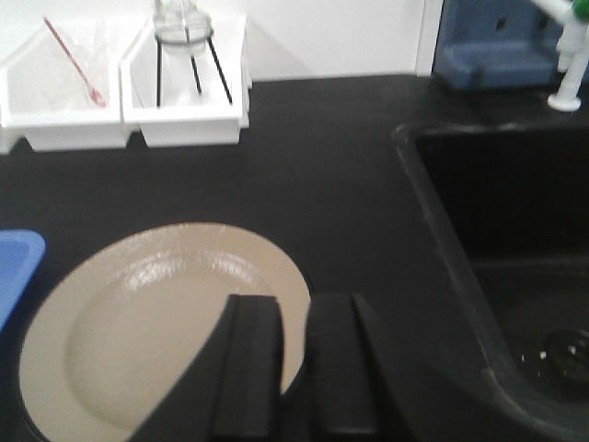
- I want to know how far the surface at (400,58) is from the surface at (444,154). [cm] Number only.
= 22.3
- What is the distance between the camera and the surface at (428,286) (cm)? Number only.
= 42.6
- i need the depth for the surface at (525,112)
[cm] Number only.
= 65.7
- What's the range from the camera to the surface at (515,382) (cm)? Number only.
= 34.8
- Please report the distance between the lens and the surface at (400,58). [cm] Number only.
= 77.6
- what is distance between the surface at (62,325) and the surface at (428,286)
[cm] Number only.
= 31.3
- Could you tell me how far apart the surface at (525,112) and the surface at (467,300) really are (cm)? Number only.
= 37.5
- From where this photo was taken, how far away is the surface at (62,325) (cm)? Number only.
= 36.0
